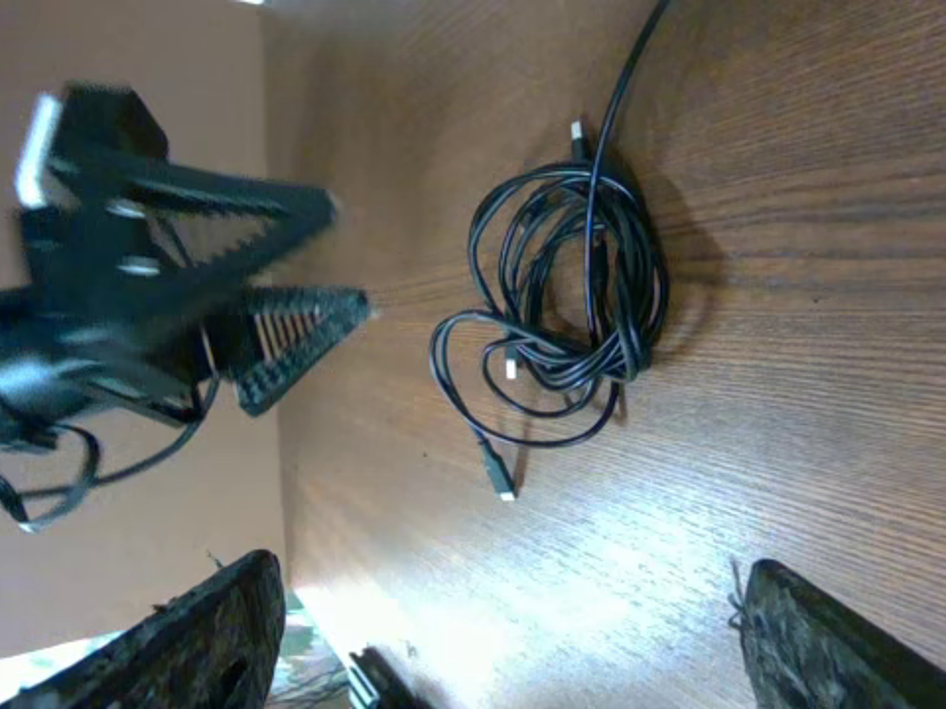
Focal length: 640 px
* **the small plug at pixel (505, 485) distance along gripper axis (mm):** 233
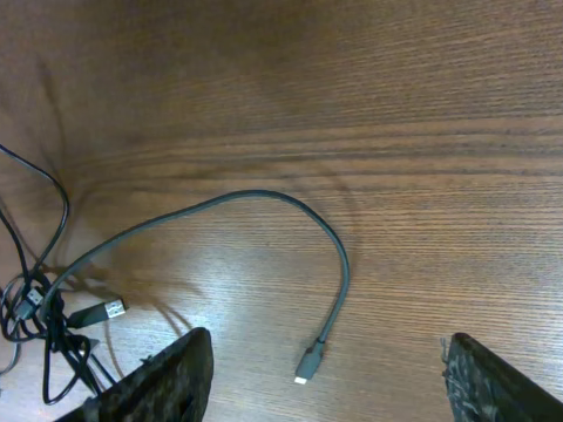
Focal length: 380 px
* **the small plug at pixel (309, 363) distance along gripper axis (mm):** 124
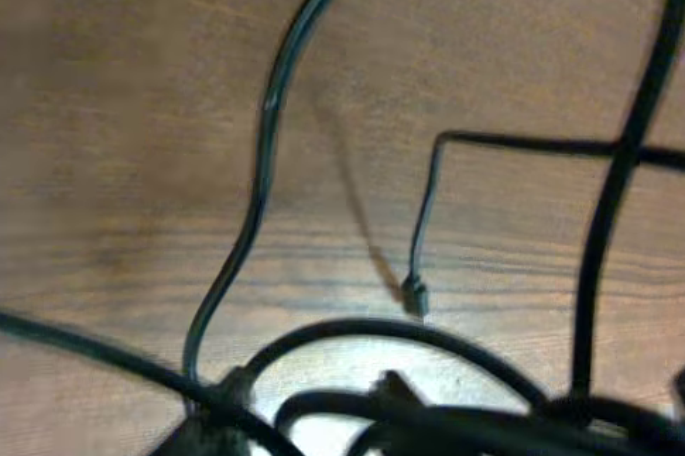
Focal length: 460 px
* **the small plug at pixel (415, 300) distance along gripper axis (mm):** 96
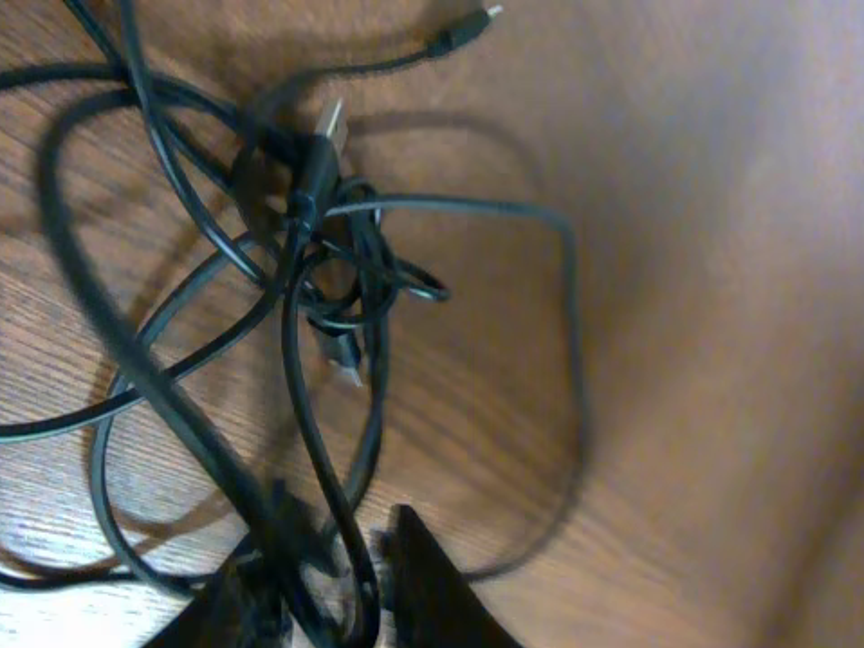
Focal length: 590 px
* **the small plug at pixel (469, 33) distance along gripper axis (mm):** 129
